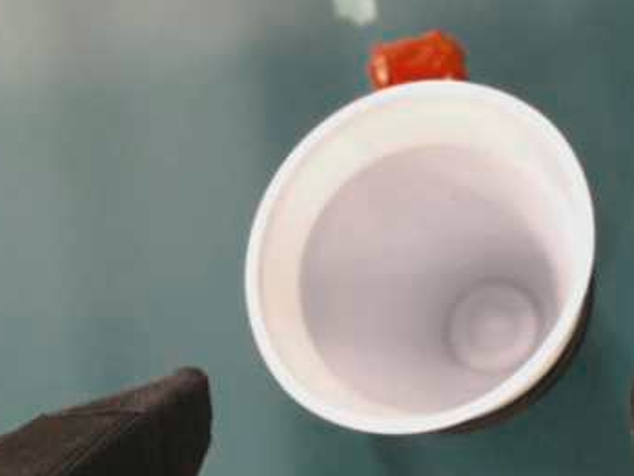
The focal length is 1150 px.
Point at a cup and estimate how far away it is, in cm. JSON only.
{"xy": [423, 241], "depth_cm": 29.3}
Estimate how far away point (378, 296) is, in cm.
28.9
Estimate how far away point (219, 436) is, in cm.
32.5
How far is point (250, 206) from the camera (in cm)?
33.0
